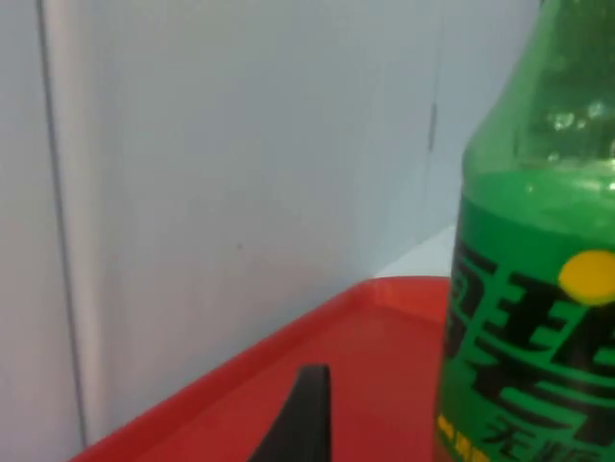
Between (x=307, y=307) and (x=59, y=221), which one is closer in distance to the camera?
(x=59, y=221)

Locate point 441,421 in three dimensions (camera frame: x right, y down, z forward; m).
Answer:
(0.030, 0.041, 0.135)

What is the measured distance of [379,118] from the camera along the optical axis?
1.533ft

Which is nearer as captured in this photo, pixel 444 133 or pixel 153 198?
pixel 153 198

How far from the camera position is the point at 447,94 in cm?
58.8

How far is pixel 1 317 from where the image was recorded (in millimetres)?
229

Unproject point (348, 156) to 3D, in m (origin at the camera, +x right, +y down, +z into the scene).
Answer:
(0.028, -0.063, 0.438)

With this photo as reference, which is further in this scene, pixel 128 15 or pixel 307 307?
pixel 307 307

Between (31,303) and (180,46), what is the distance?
0.13 m

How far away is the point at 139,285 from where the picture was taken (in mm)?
288

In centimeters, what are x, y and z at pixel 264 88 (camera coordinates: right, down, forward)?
(-2.6, -8.6, 33.1)

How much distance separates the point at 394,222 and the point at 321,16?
229 mm

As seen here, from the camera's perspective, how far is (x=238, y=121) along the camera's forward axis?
0.32 meters

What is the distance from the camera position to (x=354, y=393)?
1.132 feet

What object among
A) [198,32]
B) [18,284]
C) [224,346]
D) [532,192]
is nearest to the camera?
[532,192]

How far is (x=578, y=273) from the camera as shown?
0.10 metres

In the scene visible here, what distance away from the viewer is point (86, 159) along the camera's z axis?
24.4 centimetres

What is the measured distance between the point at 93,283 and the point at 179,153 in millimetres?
74

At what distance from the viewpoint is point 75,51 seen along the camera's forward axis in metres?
0.23

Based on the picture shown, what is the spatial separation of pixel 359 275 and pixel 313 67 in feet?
0.65

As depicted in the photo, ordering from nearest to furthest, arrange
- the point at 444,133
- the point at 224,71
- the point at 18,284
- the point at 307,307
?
the point at 18,284, the point at 224,71, the point at 307,307, the point at 444,133

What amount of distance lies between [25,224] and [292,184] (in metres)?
0.18

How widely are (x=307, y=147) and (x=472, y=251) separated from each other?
277mm
